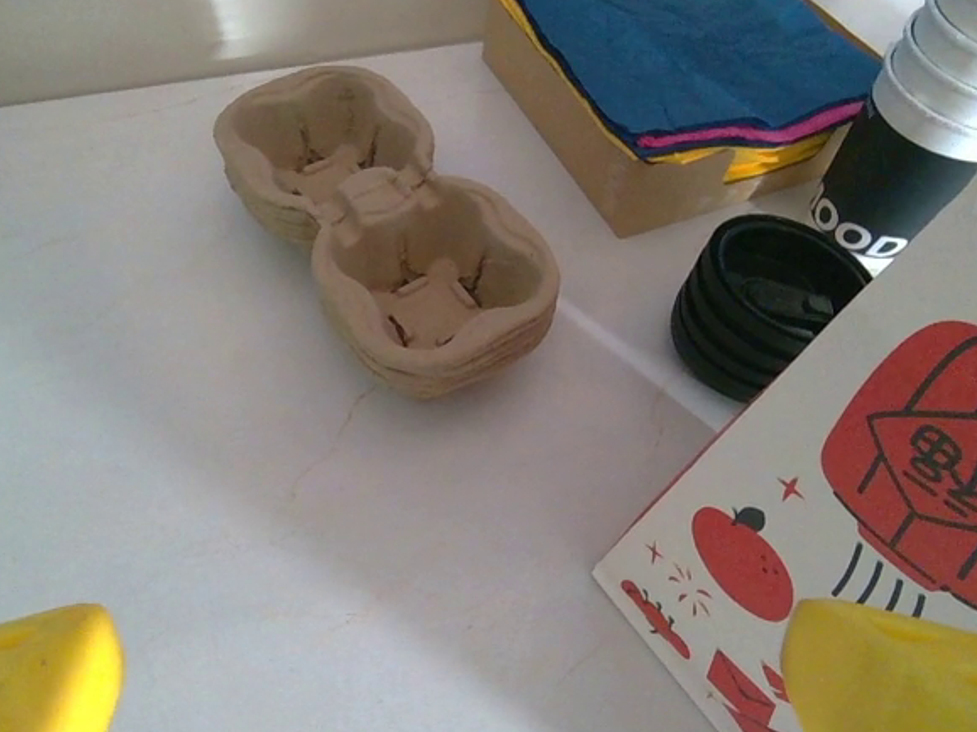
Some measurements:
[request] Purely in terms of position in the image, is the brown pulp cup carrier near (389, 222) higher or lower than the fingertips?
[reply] Higher.
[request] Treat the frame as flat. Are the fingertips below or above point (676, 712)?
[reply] Above.
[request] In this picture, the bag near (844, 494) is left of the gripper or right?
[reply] Right.
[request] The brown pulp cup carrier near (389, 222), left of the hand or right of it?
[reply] Left.
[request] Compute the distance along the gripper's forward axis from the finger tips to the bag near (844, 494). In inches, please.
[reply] 2.4 inches.
